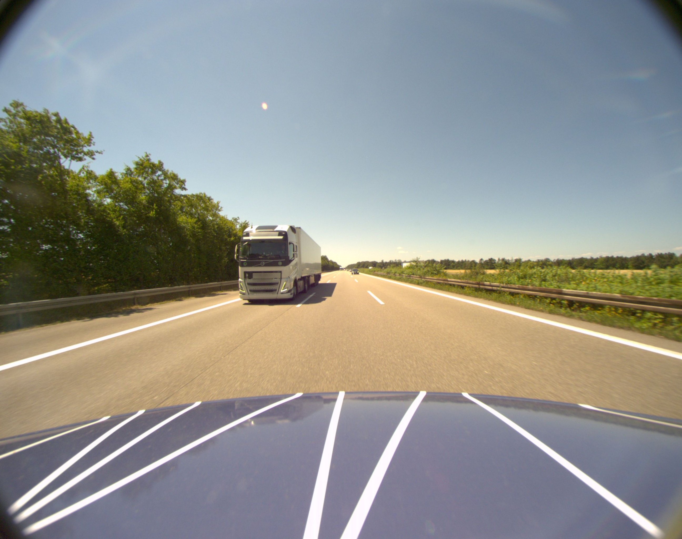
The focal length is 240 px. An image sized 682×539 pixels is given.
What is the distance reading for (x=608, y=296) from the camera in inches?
242

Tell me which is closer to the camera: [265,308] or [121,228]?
[265,308]

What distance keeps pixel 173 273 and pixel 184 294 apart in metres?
1.82

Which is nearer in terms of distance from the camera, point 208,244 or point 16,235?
point 16,235

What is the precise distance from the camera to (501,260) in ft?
39.7

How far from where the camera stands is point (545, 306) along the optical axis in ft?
25.7

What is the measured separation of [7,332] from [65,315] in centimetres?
207

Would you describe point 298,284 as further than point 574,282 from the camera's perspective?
Yes

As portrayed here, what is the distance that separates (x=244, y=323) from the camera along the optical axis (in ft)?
25.0

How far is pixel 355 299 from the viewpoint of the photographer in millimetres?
12756

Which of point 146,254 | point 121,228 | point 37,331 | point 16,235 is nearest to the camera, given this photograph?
point 37,331

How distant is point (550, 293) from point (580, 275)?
1551mm

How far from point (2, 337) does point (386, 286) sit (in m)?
19.2

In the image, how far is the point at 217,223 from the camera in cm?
2330

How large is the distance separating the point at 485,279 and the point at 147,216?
20.2 m

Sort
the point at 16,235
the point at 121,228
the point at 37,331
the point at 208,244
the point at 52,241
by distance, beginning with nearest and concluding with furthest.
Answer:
the point at 37,331 < the point at 16,235 < the point at 52,241 < the point at 121,228 < the point at 208,244

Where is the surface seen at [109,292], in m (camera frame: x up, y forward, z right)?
(-1.12, 12.99, -12.61)

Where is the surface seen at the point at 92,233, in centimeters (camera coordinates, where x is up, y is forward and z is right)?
(194, 1207, -1259)

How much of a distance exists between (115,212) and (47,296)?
19.3 feet

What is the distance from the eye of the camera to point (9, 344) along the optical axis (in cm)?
606

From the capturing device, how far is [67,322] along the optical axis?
9858 mm

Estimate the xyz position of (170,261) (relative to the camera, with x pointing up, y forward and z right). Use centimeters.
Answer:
(73, 1736, -1246)

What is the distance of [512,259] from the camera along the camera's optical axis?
1144 centimetres
